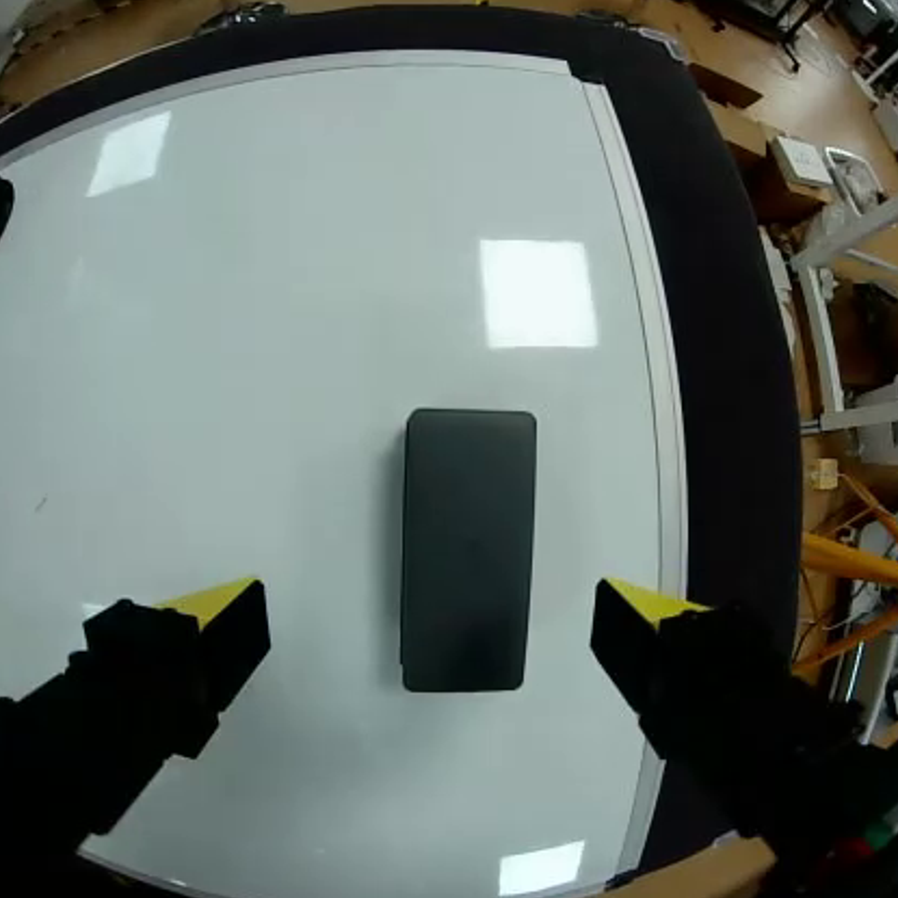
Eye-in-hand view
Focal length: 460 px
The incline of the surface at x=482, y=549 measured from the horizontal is 2°.
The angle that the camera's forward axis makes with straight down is 6°.
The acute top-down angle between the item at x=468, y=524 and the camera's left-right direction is 88°.
